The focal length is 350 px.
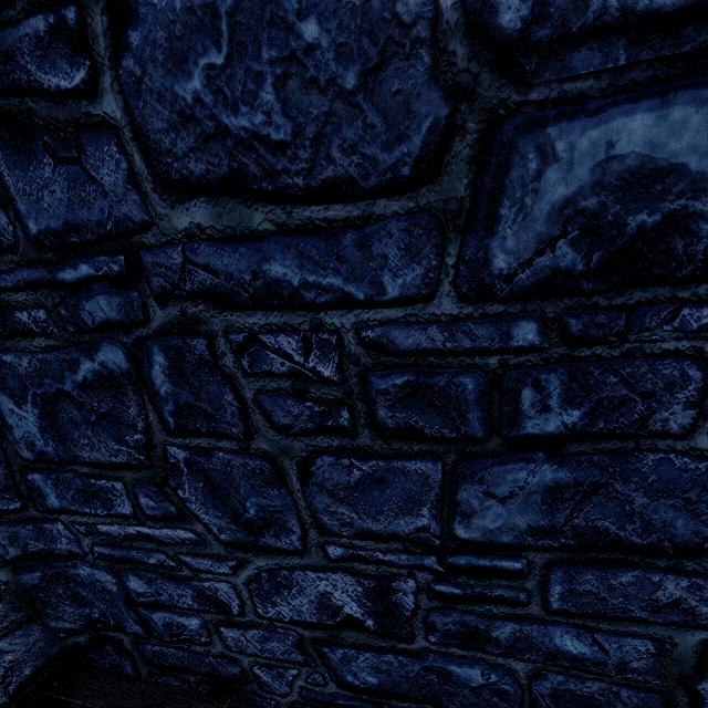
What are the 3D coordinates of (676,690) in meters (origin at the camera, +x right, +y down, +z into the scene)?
(1.71, 1.79, 1.88)

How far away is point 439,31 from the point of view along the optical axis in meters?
1.09

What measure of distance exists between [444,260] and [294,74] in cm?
82

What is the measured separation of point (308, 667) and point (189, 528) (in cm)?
137

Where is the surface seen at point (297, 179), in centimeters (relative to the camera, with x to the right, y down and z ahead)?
(-22, -66, 134)

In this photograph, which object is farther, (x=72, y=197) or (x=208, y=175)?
(x=72, y=197)

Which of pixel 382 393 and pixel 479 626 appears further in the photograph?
pixel 479 626

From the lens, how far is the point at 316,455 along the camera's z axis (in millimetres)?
1802

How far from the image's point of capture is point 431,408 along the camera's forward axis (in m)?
1.57

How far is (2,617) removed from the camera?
8.70ft

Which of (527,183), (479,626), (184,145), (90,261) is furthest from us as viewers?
(479,626)

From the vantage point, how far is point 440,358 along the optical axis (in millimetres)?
1477

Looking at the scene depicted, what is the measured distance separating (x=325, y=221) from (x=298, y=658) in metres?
2.92

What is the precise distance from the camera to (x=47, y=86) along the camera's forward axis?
4.61ft

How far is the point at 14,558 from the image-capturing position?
2.64m

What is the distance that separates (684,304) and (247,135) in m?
1.67

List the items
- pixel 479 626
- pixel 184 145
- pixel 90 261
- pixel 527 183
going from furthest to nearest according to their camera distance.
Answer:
pixel 479 626, pixel 90 261, pixel 184 145, pixel 527 183

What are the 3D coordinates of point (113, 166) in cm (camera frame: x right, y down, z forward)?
(-100, -78, 147)

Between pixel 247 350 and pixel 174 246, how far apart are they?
0.55 metres

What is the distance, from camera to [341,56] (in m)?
1.17

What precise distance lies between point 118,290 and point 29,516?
2.10m

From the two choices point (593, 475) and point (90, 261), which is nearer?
point (593, 475)

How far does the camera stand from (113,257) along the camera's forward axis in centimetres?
163
